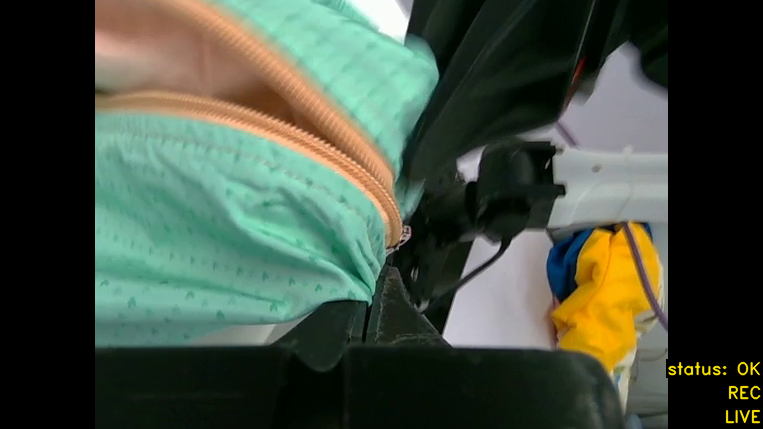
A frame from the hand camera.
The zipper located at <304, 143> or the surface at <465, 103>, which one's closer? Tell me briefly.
The nearer one is the zipper located at <304, 143>.
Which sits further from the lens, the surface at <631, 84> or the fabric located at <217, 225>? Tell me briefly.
the surface at <631, 84>
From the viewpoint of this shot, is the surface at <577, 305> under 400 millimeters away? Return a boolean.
false
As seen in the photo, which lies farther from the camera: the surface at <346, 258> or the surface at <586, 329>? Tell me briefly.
The surface at <586, 329> is the more distant one.
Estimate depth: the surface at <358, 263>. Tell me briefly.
114 millimeters from the camera.
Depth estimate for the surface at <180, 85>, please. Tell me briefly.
Estimated at 134 millimeters.
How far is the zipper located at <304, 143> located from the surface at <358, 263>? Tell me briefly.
It comes to 35 millimeters.
